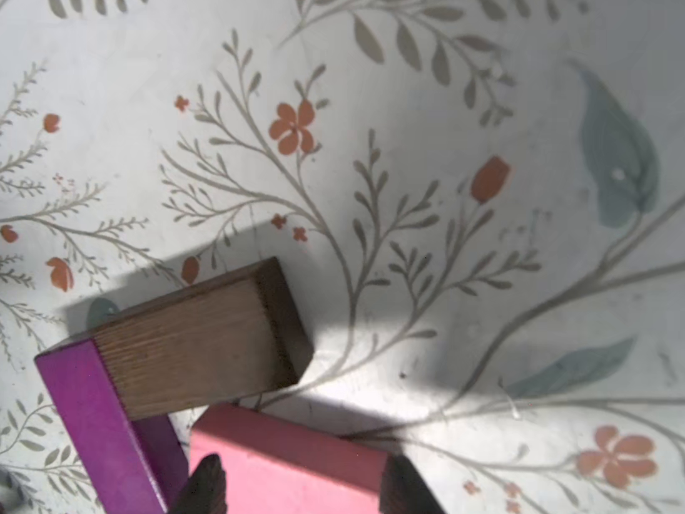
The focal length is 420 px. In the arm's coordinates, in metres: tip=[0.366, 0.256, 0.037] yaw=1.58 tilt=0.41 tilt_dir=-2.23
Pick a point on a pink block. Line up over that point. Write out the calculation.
Pink block: pixel (304, 481)
Spot straight below the gripper: (342, 409)
Error right in the image: about -0.005 m
Error up in the image: about -0.011 m
Image right, in the arm's axes = (cos(yaw), sin(yaw)) = (cos(1.58), sin(1.58)) = (-0.009, 1.000)
Image up, in the arm's axes = (-sin(yaw), cos(yaw)) = (-1.000, -0.009)
Move = error right * image right + error up * image up = -0.005 * (-0.009, 1.000) + (-0.011) * (-1.000, -0.009) = (0.011, -0.005) m
New position = tip + move = (0.366, 0.256) + (0.011, -0.005) = (0.377, 0.251) m
Length of the move = sqrt(0.011^2 + (-0.005)^2) = 0.012 m
Lined up before moving (within 0.02 m)? 0.012 < 0.02, so yes
